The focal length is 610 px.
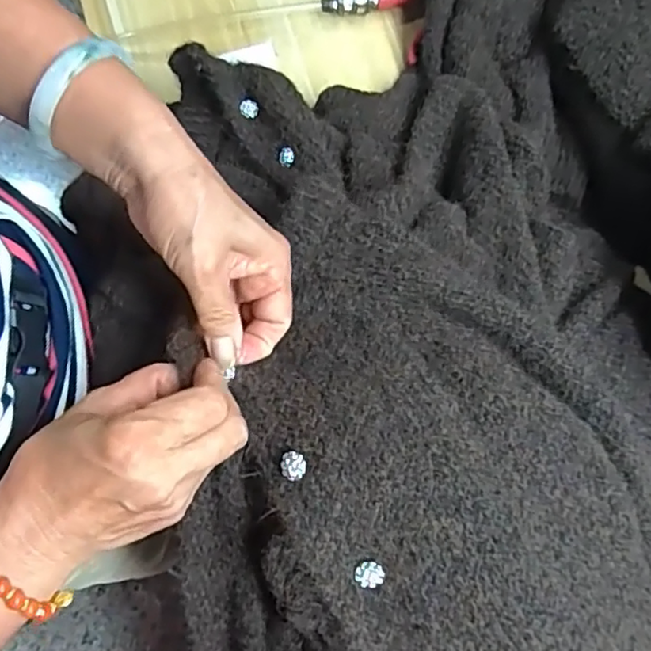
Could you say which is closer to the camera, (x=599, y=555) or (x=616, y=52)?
(x=599, y=555)

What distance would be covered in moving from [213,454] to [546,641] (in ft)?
0.638

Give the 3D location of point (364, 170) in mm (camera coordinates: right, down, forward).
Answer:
(31, -121, 475)

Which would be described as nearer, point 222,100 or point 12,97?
point 12,97

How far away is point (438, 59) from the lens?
1.858ft

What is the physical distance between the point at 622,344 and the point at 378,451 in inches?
9.97

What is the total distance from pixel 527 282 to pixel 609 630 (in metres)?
0.227

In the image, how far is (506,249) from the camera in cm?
45.2

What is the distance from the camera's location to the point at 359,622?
31.3cm

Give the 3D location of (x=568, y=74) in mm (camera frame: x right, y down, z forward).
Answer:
(214, -221, 536)

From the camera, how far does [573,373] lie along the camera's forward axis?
370 millimetres

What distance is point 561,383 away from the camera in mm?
375

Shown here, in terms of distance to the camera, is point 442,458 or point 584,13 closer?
point 442,458

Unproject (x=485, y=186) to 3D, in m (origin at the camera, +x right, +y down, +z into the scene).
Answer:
(0.124, -0.108, 0.471)

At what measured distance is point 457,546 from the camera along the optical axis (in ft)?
1.002

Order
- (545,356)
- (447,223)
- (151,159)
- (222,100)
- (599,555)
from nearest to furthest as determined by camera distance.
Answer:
(151,159)
(599,555)
(545,356)
(447,223)
(222,100)

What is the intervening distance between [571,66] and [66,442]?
0.503 metres

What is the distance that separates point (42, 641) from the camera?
3.768 feet

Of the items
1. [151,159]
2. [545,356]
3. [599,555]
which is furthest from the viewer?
[545,356]

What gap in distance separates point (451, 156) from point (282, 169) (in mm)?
150

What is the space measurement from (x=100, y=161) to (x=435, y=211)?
23.2 centimetres

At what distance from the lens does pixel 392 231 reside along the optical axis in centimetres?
38.9

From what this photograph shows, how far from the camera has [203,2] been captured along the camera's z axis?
614 millimetres
